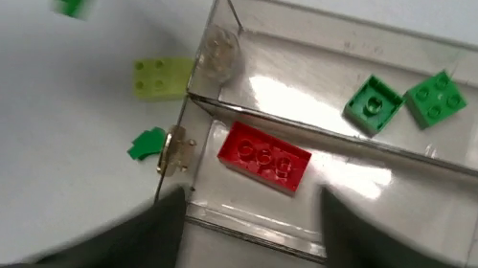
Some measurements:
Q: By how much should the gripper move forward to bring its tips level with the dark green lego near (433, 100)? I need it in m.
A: 0.122 meters.
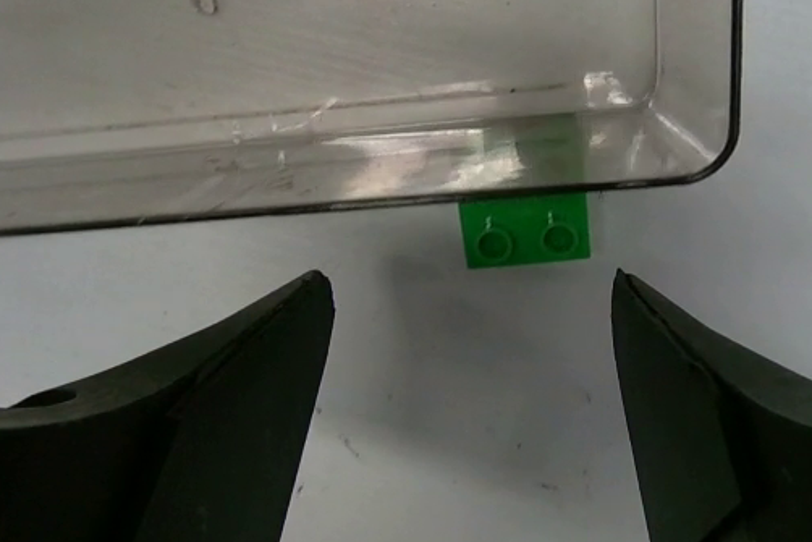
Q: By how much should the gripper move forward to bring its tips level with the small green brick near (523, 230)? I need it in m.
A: 0.014 meters.
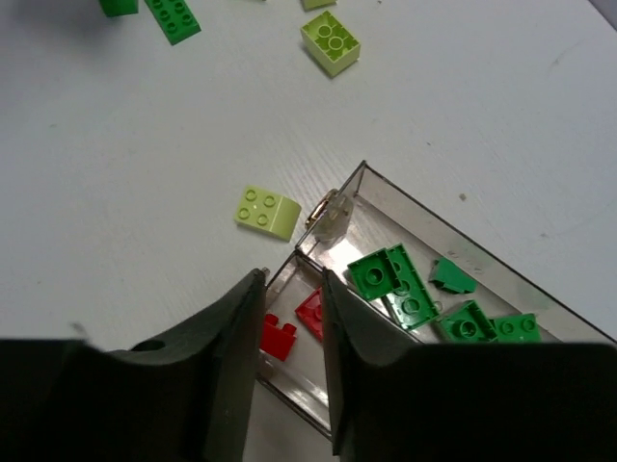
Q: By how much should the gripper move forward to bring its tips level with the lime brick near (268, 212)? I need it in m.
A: 0.126 meters.
